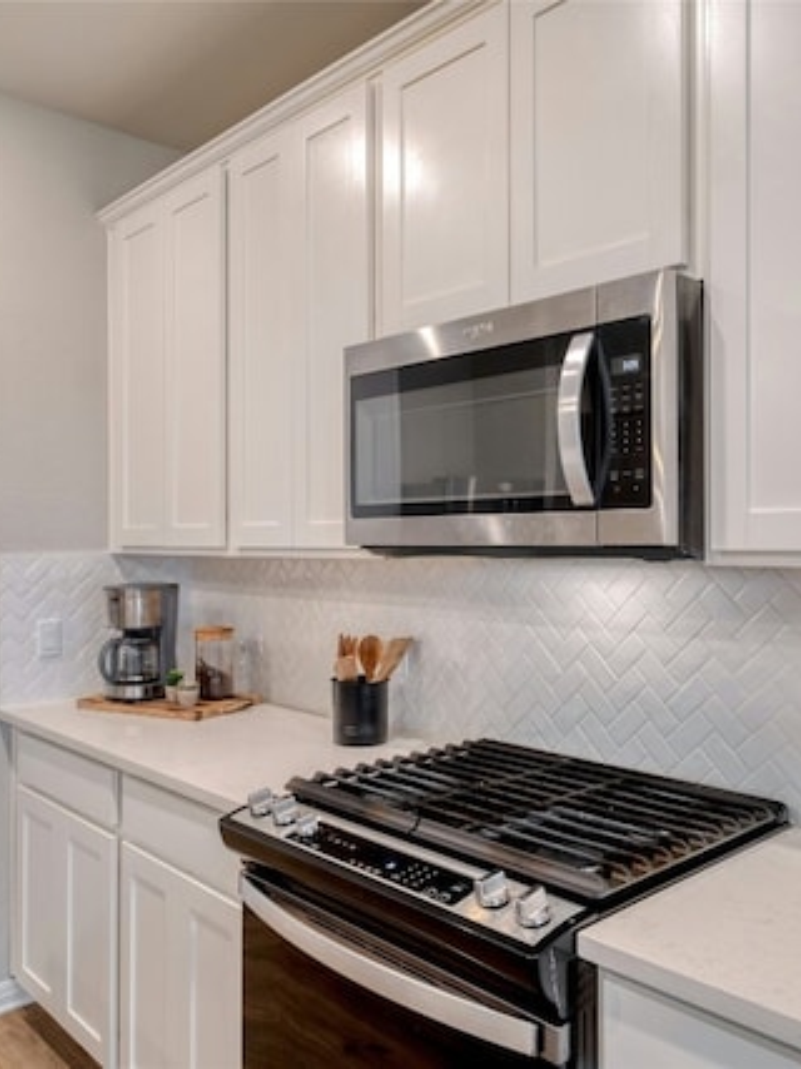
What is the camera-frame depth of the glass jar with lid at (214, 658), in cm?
279.1
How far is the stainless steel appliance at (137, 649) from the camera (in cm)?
280.9
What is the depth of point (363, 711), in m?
2.18
